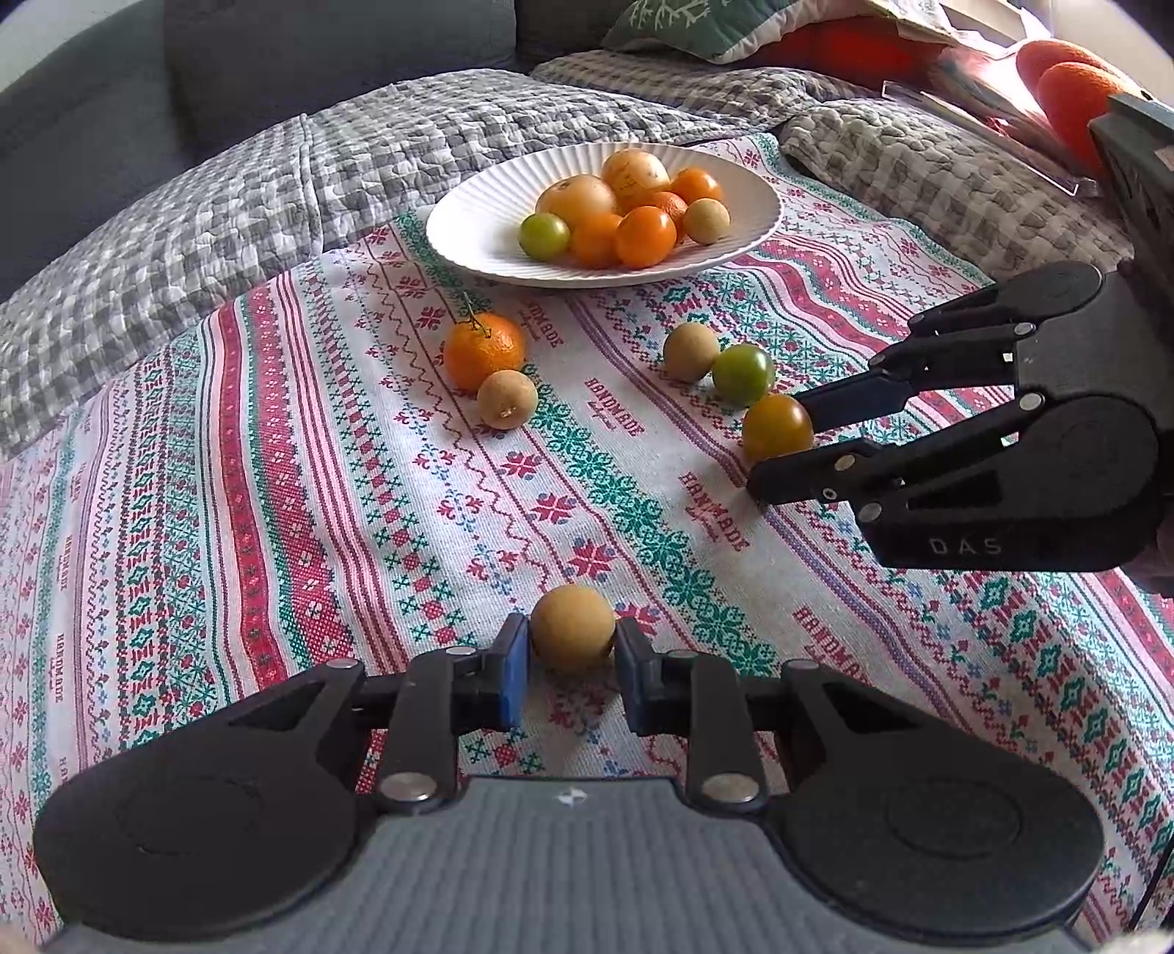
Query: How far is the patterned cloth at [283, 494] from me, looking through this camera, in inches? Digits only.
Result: 8.5
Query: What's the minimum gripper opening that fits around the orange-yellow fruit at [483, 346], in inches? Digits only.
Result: 1.6
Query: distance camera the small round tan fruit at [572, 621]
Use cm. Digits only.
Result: 14.4
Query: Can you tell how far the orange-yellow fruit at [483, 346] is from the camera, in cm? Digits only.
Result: 23.2
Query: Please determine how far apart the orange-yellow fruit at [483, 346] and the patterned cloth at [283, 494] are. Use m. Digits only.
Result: 0.110
